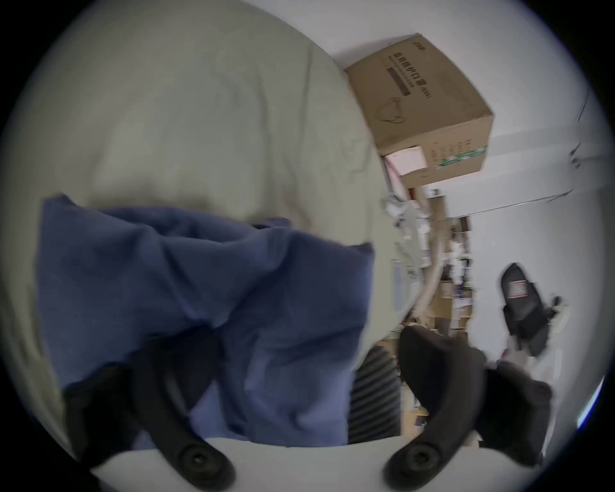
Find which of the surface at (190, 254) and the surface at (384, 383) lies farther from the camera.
surface at (384, 383)
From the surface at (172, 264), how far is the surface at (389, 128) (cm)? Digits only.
75.5
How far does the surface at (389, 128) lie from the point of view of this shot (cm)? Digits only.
54.6
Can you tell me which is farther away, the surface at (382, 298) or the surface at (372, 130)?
surface at (372, 130)
